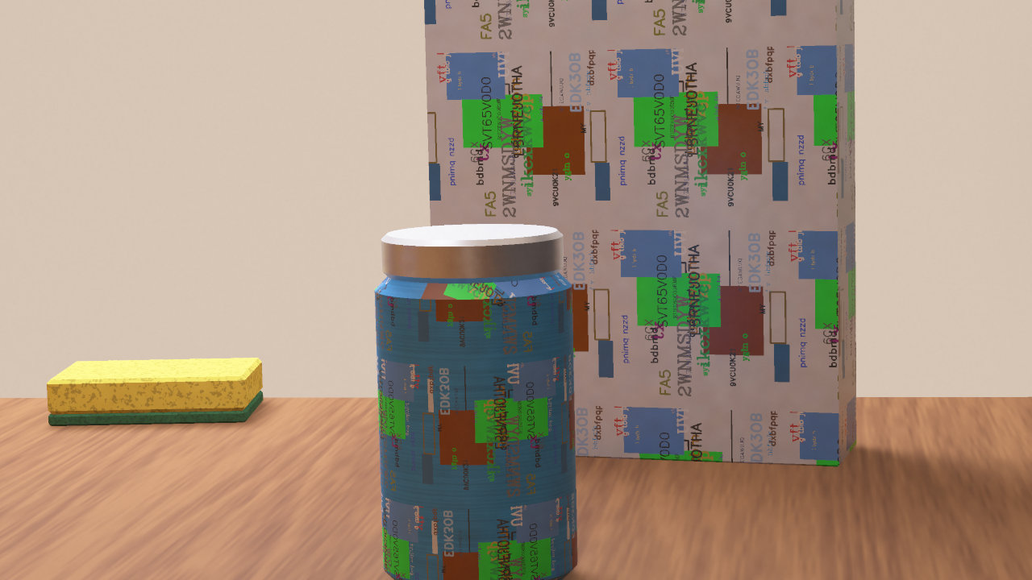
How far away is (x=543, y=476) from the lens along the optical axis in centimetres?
76.7

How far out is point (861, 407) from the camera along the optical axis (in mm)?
1134

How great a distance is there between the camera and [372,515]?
907mm

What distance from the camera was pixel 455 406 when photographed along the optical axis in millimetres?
755

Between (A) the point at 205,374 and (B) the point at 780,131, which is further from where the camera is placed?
(A) the point at 205,374

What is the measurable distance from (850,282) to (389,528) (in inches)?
12.37

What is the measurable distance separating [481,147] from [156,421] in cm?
24.6

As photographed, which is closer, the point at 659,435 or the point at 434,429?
the point at 434,429

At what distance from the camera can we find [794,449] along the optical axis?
3.243 ft

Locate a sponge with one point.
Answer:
(156,391)

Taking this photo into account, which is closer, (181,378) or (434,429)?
(434,429)

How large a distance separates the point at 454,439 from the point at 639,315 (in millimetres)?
261

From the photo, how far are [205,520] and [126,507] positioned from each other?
4.8 cm

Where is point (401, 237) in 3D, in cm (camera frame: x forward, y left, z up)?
(76.9, 4.0, 1.9)

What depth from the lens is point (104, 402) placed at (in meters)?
1.131

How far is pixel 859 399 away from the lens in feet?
3.801

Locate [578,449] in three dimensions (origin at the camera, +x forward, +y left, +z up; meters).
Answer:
(1.019, -0.029, -0.074)

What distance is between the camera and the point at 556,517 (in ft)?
2.536
